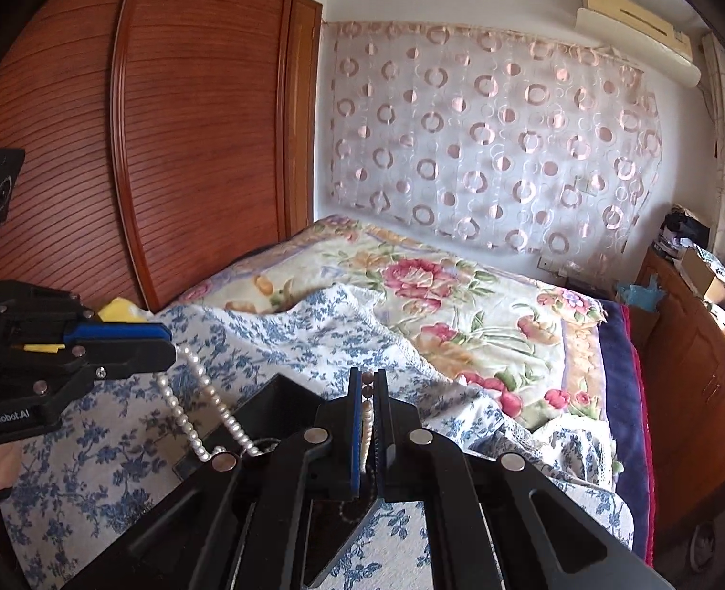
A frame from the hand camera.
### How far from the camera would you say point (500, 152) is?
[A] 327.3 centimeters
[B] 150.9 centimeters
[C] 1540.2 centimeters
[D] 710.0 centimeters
[B]

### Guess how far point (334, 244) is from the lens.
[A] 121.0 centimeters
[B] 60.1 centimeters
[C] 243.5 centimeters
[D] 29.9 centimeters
[A]

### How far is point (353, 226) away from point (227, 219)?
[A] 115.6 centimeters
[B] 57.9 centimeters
[B]

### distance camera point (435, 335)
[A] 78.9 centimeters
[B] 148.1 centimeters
[A]

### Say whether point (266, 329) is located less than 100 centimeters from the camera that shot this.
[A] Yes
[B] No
[A]

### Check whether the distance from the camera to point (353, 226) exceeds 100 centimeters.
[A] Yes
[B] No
[A]

